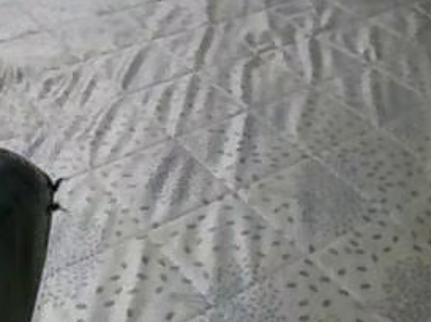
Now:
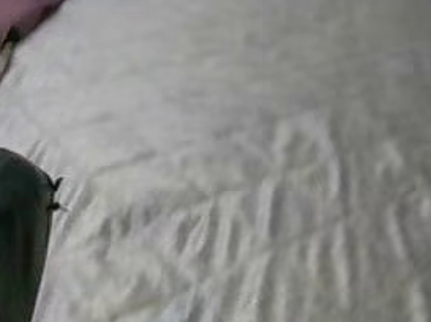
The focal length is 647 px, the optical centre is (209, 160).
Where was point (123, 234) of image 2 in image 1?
out of view
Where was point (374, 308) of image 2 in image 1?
[200, 135]
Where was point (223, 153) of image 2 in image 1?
[100, 28]
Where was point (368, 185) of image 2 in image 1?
[229, 46]
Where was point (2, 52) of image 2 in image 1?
out of view
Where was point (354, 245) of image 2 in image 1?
[199, 90]
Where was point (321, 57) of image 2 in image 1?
out of view
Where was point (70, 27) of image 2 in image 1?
out of view
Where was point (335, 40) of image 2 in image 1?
out of view
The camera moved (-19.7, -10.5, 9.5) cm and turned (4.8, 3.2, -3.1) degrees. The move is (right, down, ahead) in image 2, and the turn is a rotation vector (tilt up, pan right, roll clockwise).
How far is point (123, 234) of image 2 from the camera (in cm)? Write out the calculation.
In image 1: out of view, so can't triangulate
Depth ≈ 63.2 cm
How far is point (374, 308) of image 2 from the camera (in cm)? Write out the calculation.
In image 1: (200, 135)
Lens distortion: small
With the camera's turn undone = (200, 135) rotated by (-4.8, -3.2, 3.1) degrees = (164, 188)
Parallax in x = 164 − 374 = -210 px
Pixels from centre = 164 − 209 = -45 px
Depth = (focal length × move right − pixels from centre × move ahead) ÷ parallax = (647 × (-19.7) − (-45) × 9.5) ÷ (-210) = (-12745.9 − (-427.5)) ÷ (-210) = -12318.4 ÷ (-210) = 58.7 cm
